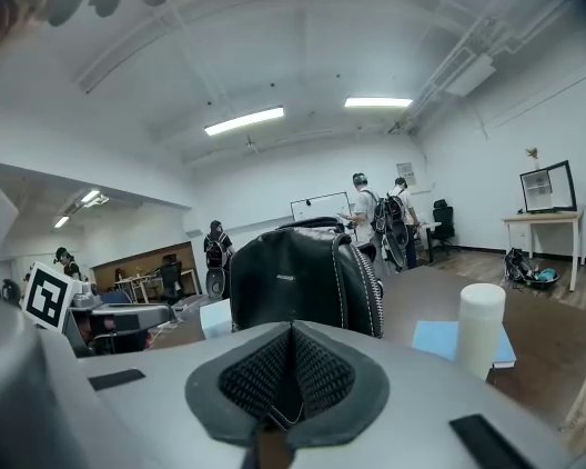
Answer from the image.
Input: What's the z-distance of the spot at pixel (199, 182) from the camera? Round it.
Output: 375 cm
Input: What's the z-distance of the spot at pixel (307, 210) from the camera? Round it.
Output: 352 cm
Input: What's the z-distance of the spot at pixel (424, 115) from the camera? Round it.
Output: 291 cm
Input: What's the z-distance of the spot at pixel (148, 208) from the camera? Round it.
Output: 372 cm
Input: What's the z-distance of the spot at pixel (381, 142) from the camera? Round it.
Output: 357 cm
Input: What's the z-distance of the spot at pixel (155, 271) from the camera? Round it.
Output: 331 cm
